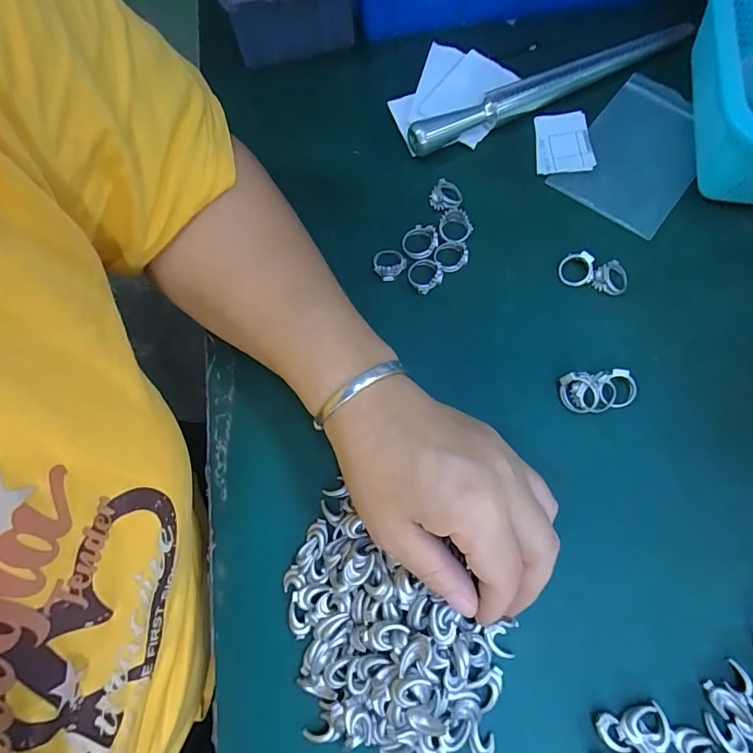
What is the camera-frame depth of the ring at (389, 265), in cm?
30.0
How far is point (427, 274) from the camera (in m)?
0.292
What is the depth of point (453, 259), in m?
0.293
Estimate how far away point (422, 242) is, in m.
0.297
